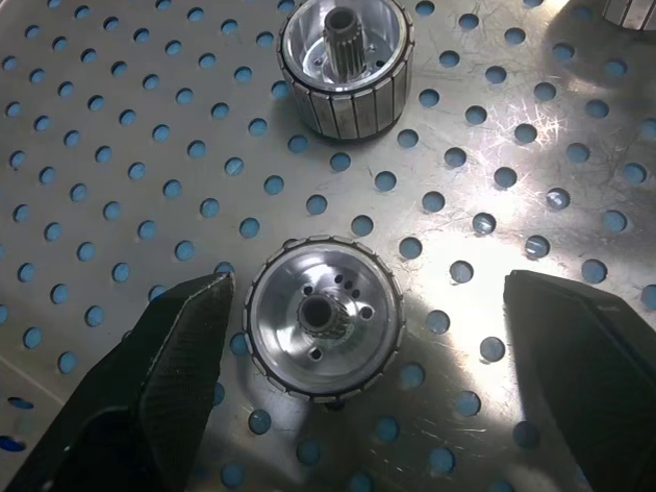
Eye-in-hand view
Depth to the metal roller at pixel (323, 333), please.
9.1 centimetres
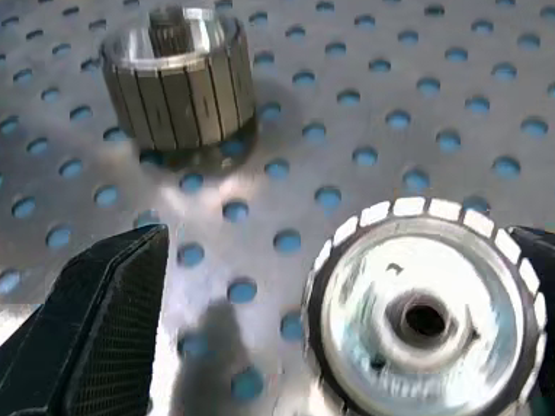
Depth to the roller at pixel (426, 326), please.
9.4 centimetres
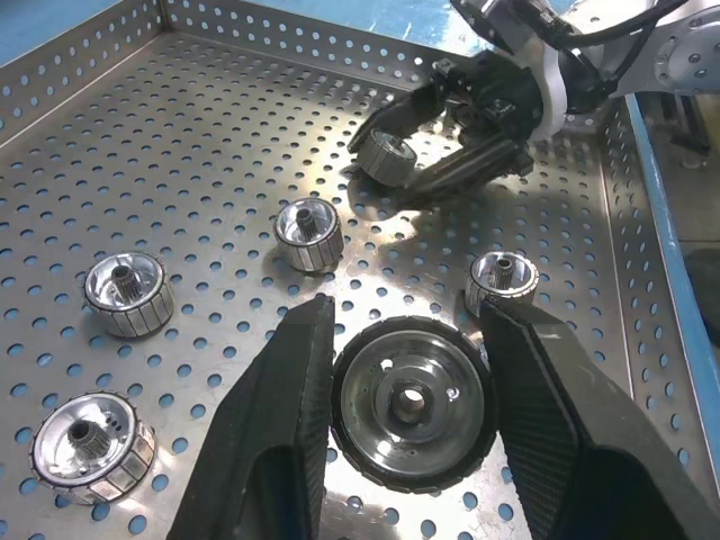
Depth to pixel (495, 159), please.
25.4 centimetres
